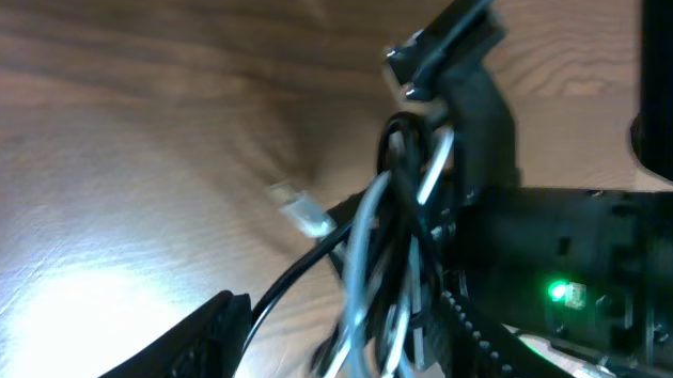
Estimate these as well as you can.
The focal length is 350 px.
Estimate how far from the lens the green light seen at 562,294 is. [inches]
4.1

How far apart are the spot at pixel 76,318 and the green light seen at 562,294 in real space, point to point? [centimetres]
23.2

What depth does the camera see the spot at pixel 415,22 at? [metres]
0.292

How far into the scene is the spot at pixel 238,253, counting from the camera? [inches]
9.3

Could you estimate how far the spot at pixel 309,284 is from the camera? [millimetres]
268

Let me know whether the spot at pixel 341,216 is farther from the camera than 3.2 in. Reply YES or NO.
YES

